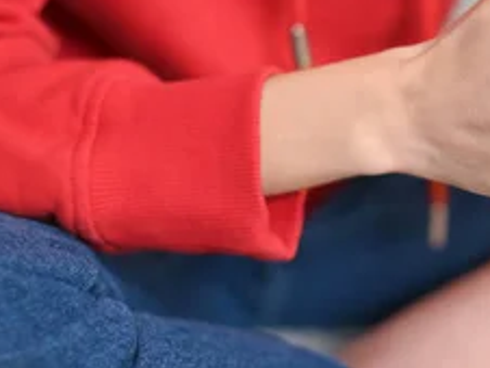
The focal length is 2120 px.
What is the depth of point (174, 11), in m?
0.97
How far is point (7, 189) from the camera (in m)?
0.87
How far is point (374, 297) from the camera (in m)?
1.10
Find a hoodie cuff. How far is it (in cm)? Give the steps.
Position in the image: (181, 172)
Edge pixels: (85, 135), (302, 219)
Span in pixels = √((302 - 85)² + (219 - 135)²) = 233 px
Actual span ≈ 9.6 cm
Distance from the camera = focal length × actual span / span in pixels = 2120 × 9.6 / 233 = 87.3 cm
